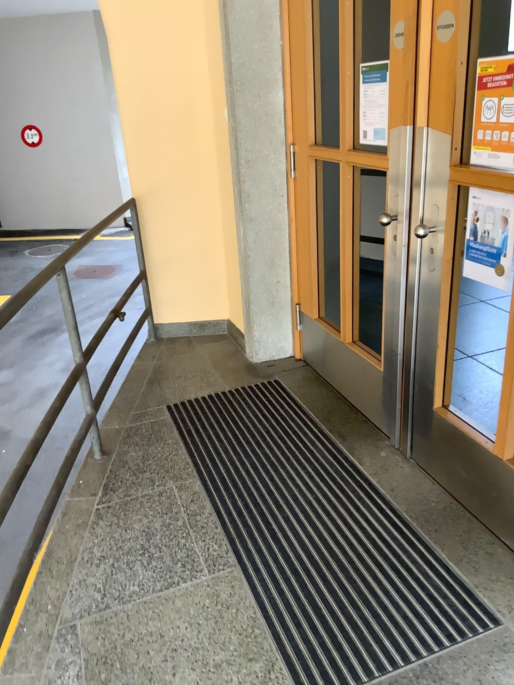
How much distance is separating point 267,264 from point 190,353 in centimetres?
84

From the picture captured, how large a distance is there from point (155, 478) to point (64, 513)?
384mm

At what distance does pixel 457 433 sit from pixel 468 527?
33 cm

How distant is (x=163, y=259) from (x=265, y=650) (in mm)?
2568

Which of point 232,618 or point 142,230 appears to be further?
point 142,230

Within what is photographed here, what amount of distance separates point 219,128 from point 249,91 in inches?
18.5

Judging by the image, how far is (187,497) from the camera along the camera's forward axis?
230 centimetres

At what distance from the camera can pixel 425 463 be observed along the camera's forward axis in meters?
2.31

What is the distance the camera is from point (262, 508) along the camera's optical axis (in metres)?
2.22

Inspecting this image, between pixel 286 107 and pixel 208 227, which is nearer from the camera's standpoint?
pixel 286 107

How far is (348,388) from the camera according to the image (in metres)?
2.88

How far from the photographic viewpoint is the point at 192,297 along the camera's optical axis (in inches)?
150

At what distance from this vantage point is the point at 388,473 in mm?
2355

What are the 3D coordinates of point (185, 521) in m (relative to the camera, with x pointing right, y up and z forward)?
(-0.27, -0.71, 2.17)

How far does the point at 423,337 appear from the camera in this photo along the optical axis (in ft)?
7.06

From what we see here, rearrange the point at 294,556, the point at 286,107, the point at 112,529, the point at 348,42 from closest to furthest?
the point at 294,556, the point at 112,529, the point at 348,42, the point at 286,107

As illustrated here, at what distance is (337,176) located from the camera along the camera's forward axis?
2.56 m

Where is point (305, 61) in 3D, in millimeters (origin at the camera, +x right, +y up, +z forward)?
(226, 1251, 2617)

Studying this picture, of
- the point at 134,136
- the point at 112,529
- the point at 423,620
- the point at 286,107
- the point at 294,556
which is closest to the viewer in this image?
the point at 423,620

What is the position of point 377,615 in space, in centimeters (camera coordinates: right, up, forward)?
(37, -85, 173)

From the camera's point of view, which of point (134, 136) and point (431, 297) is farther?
point (134, 136)

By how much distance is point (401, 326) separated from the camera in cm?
226

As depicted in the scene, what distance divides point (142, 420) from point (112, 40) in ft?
6.91
